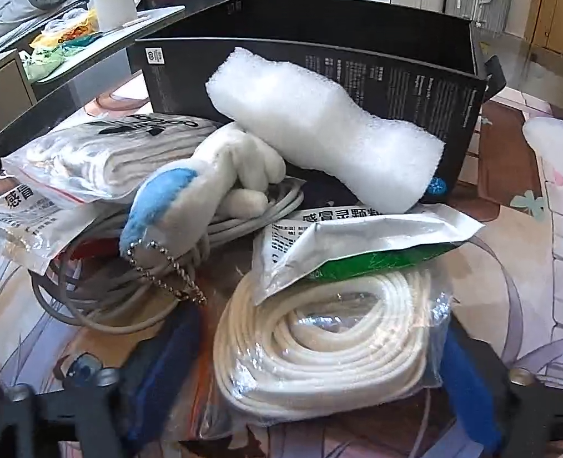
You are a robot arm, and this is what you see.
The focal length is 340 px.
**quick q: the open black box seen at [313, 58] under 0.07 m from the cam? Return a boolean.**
False

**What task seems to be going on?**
Picking up items from a cluttered table

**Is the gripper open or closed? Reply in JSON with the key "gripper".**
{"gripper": "open"}

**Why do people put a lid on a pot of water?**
To make it boil faster

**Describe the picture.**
A gripper reaches toward a cluttered table with bagged coils of white cord, a plush keychain, a grey cable, packets, a piece of white foam and an open black box.

